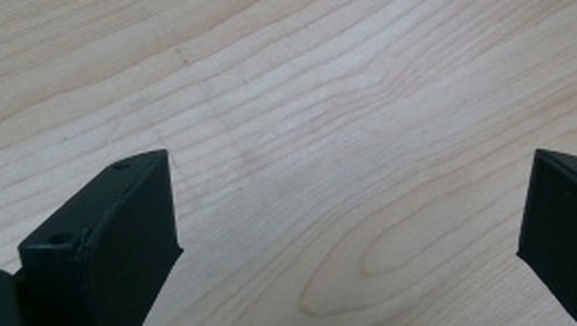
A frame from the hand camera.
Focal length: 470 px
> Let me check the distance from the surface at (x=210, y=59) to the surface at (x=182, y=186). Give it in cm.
5.3 cm
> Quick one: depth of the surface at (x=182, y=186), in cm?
15.7 cm
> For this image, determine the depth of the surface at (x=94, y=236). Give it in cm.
7.2 cm
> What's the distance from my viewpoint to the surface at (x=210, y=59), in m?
0.181 m
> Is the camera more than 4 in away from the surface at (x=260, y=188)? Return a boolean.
true
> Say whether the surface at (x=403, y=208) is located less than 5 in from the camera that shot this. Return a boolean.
false
